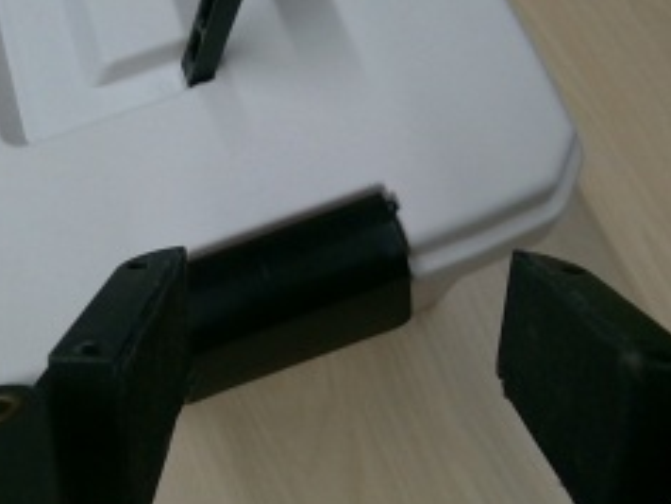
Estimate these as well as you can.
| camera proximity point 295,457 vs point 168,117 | Point 168,117 |
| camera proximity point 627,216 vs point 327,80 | Point 327,80 |
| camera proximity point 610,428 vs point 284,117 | Point 610,428 |
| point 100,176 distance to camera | 15.3 centimetres |
